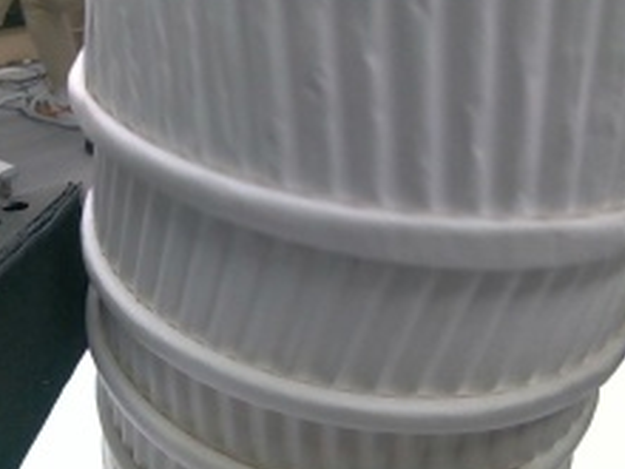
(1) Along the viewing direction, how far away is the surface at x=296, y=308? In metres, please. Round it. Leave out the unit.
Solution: 0.05
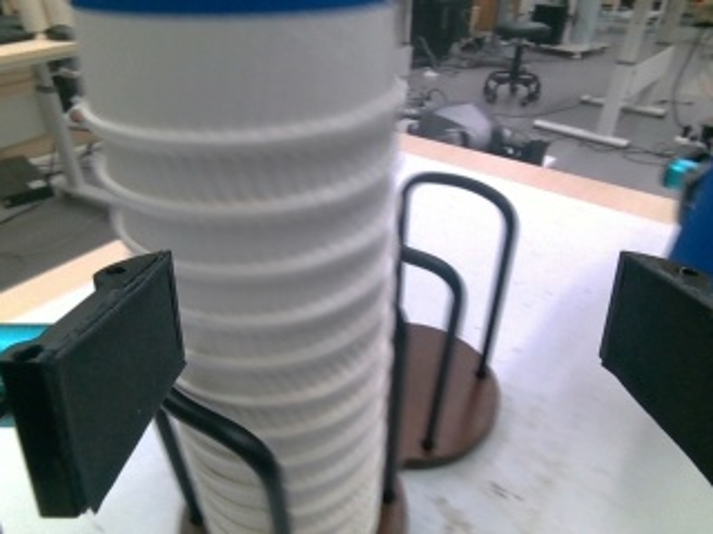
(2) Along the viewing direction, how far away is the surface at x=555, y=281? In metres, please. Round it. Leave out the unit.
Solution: 0.41
